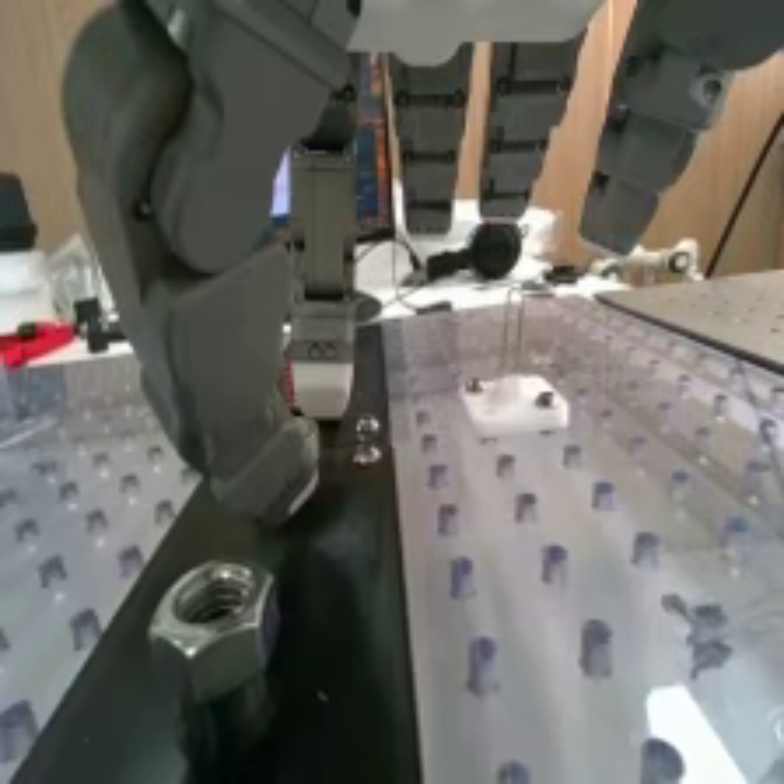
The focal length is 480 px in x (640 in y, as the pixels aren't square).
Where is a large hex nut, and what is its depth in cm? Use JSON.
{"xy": [215, 631], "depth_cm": 7.7}
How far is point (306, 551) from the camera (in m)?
0.12
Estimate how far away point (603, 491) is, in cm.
15.0
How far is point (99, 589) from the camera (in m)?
0.14
